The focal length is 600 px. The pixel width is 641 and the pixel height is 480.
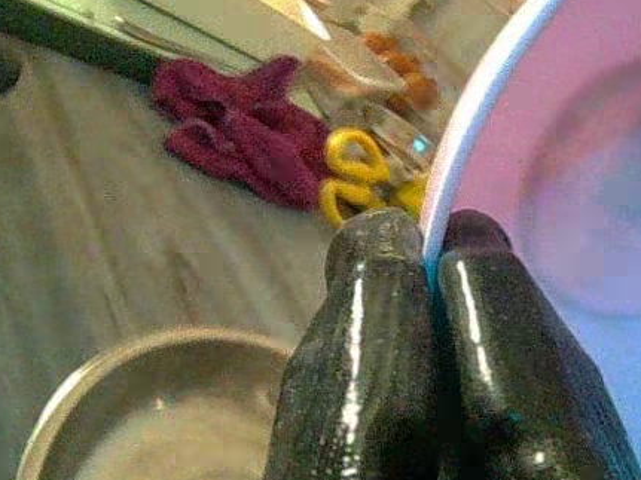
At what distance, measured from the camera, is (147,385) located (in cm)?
20.0

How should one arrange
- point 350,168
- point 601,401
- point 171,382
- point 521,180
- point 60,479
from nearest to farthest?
1. point 601,401
2. point 521,180
3. point 60,479
4. point 171,382
5. point 350,168

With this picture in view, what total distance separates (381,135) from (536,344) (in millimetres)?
541

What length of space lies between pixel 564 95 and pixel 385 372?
0.078 meters

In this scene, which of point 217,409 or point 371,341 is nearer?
point 371,341

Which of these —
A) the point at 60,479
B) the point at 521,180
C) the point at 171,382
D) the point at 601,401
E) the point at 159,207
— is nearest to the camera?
the point at 601,401

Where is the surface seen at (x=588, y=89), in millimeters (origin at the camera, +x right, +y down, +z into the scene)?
(54, -30, 114)

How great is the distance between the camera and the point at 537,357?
6.1 centimetres

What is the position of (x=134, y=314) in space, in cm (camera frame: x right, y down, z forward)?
(-7.8, 3.1, 25.9)

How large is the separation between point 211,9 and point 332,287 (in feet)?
1.481

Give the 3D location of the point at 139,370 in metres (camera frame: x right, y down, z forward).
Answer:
(-0.057, 0.041, 0.195)

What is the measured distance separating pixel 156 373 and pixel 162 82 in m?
0.254

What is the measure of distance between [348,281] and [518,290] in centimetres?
2.0

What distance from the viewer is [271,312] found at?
0.312 meters

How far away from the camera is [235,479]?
0.704ft

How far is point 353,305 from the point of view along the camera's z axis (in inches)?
2.69

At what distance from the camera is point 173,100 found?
40.6 centimetres

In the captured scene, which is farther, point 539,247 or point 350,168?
point 350,168

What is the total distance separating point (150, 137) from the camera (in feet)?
1.237

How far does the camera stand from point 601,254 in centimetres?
13.2

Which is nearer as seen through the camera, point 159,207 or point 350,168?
point 159,207

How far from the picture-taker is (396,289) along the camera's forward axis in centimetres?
7.0

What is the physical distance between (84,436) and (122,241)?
127 mm
